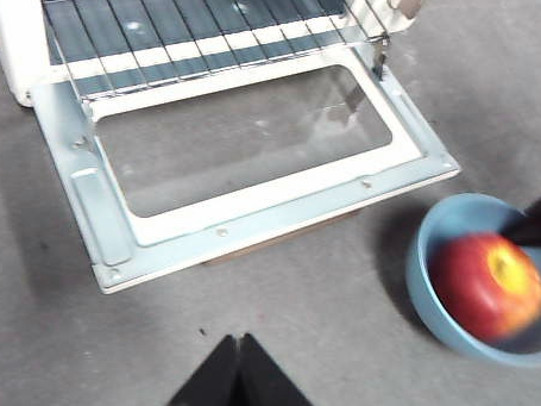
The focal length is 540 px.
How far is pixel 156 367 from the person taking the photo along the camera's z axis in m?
0.346

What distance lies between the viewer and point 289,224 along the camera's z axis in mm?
375

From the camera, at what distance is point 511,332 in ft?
1.252

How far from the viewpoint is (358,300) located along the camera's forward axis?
1.339 ft

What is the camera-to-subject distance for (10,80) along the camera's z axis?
37.9cm

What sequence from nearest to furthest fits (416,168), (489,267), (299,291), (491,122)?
(489,267) < (299,291) < (416,168) < (491,122)

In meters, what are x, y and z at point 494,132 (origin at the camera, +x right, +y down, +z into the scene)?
(0.213, -0.067, 0.534)

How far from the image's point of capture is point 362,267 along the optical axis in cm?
42.3

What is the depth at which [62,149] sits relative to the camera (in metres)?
0.360

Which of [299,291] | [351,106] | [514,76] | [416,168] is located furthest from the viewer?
[514,76]

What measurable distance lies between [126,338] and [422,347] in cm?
21.4

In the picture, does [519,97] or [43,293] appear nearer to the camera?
[43,293]

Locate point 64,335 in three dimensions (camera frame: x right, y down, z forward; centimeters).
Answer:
(-13.3, 8.6, 34.1)

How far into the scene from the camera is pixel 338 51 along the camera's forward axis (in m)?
0.480

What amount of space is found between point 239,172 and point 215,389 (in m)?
0.351

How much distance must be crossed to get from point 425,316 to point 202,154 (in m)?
0.210

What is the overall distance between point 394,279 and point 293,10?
0.265 m

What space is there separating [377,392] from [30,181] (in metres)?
0.290

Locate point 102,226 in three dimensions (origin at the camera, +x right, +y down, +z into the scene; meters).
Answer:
(-0.107, 0.015, 0.339)

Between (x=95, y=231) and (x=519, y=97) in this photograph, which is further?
(x=519, y=97)

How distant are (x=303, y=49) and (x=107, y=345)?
0.292 meters

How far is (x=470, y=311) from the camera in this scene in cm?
36.9
